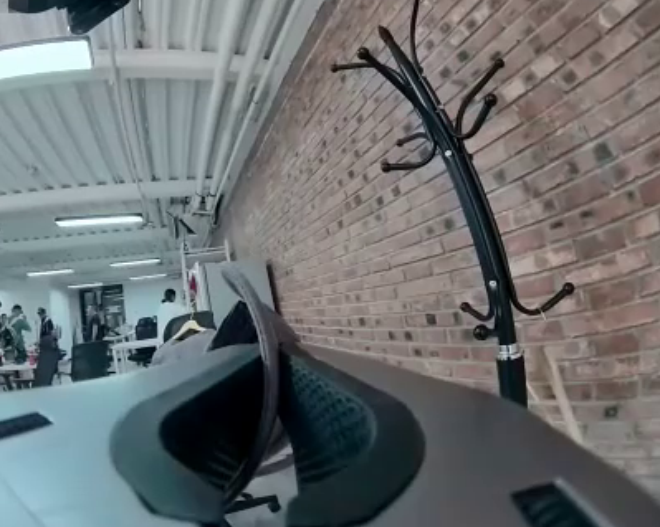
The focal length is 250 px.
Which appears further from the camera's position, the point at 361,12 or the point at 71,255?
the point at 71,255

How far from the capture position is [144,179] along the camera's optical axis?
2567mm

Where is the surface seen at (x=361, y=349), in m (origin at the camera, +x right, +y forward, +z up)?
(0.162, 1.272, -0.430)

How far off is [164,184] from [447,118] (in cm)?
349.5

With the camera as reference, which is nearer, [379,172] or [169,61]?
[379,172]

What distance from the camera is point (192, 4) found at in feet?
2.904

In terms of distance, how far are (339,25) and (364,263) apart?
3.844 ft

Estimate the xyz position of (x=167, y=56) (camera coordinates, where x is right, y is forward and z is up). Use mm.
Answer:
(-1066, 1109, 1402)

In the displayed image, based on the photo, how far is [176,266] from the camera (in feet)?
13.262

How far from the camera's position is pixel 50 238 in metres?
2.620

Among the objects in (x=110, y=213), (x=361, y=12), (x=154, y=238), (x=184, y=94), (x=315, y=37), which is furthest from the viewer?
(x=154, y=238)

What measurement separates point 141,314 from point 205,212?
2455mm

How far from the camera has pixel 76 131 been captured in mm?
1380

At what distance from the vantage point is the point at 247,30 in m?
1.180

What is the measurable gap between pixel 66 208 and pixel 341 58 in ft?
12.981

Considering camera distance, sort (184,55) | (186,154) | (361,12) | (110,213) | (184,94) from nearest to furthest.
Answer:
(361,12) < (184,55) < (184,94) < (186,154) < (110,213)

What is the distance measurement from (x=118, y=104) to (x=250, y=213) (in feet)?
5.151

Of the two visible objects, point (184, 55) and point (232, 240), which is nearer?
point (184, 55)

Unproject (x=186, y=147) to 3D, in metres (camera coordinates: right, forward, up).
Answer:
(-1.631, 2.346, 1.308)

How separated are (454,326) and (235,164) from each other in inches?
101.42

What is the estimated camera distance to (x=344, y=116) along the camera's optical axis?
1.050 meters

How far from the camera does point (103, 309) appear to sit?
11.293ft

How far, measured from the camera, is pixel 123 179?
2.394 m
